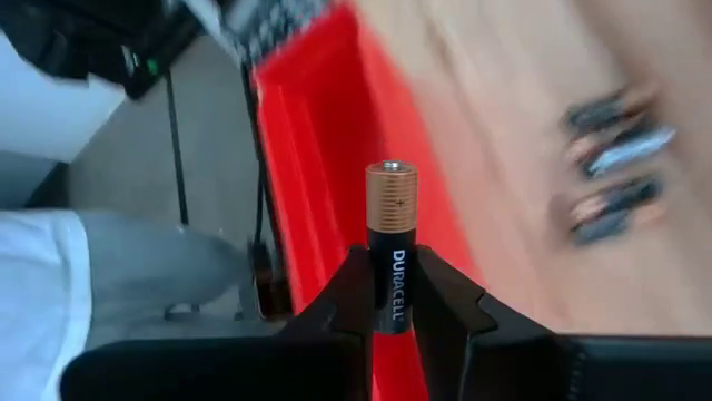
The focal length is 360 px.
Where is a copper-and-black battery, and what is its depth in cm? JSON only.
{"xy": [392, 176], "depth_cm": 9.1}
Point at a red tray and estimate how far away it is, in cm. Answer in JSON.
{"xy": [339, 120], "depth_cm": 34.8}
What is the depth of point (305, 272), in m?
0.25
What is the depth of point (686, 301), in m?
0.20
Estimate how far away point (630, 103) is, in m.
0.22
